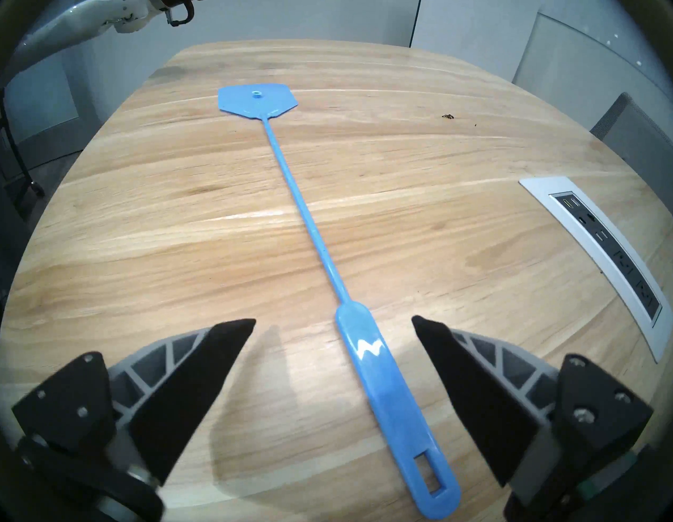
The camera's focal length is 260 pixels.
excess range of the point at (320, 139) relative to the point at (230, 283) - 12.1 cm.
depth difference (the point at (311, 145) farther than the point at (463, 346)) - 18.9 cm.
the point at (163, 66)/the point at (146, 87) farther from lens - The point at (163, 66).
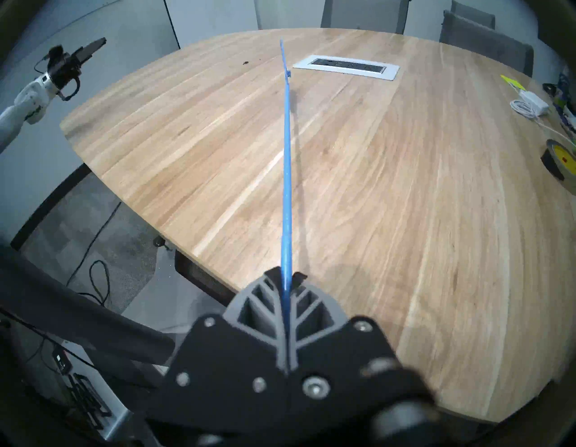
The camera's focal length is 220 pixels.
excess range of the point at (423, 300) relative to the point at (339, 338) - 9.9 cm.
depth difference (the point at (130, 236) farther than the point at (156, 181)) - 95.5 cm.
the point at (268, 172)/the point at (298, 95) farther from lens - The point at (298, 95).
